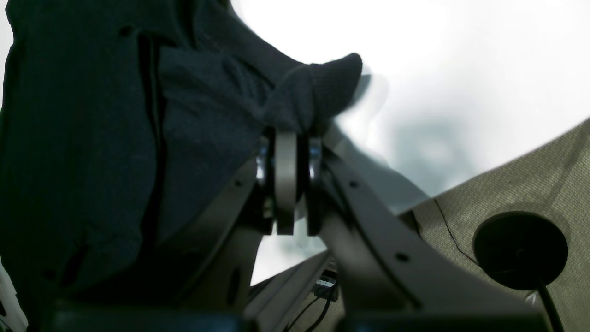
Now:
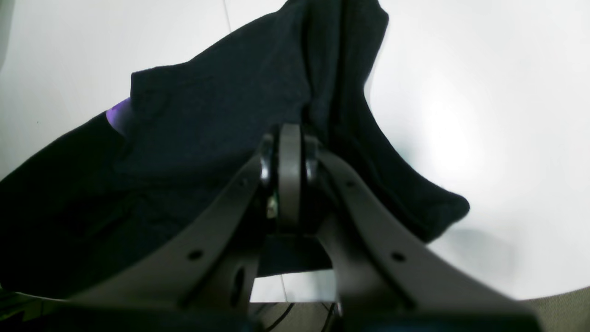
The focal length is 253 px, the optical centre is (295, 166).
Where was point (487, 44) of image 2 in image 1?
out of view
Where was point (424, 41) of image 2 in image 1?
out of view
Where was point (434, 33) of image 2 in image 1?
out of view
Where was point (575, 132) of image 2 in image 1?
out of view
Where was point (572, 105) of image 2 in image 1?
out of view
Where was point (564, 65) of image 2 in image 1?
out of view
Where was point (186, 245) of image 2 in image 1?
on the gripper
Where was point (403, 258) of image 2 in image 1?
on the gripper
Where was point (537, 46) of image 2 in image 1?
out of view
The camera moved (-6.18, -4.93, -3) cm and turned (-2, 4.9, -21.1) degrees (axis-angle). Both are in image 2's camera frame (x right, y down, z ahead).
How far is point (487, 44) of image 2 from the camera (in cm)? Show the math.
Same point in image 1: out of view, so can't triangulate
Depth by eye ≈ 17.1 cm
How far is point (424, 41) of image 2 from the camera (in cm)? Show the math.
Same point in image 1: out of view, so can't triangulate
Depth by eye ≈ 18.4 cm
